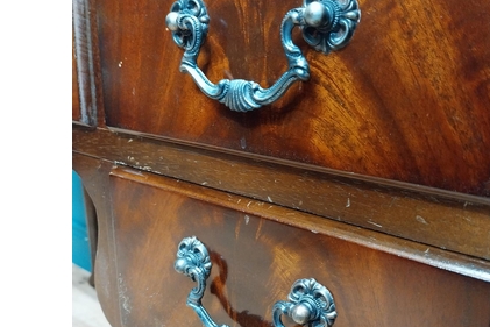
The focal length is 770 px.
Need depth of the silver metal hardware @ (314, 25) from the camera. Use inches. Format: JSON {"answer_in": 16.2}
